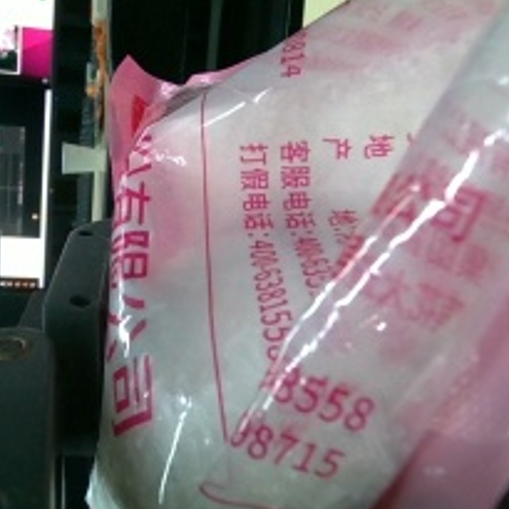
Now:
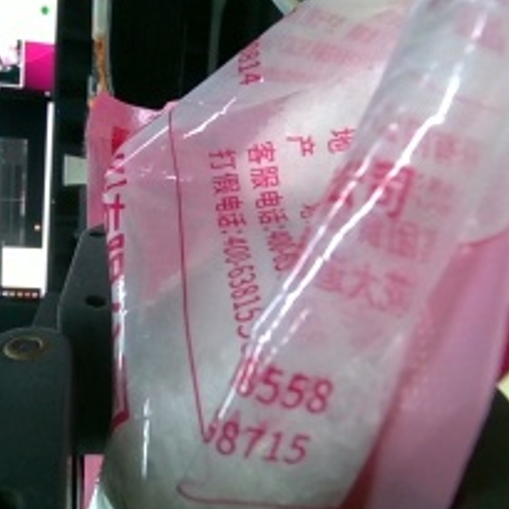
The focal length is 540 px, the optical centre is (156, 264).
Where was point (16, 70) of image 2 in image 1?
[13, 57]
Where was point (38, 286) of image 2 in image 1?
[36, 276]
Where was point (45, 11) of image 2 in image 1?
out of view
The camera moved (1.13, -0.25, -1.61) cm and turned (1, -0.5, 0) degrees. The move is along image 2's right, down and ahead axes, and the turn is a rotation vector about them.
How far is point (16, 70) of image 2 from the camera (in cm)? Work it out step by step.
Match in image 1: (13, 57)
Lens distortion: small
Without the rotation = (13, 57) rotated by (-1, 0.5, 0) degrees = (19, 68)
Disparity in x = 19 - 16 = 3 px, too small to triangulate
Estimated depth ≈ 174.3 cm
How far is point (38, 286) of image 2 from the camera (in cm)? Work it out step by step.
Match in image 1: (36, 276)
Lens distortion: small
Without the rotation = (36, 276) rotated by (-1, 0.5, 0) degrees = (41, 285)
Disparity in x = 41 - 38 = 3 px, too small to triangulate
Estimated depth ≈ 182.0 cm
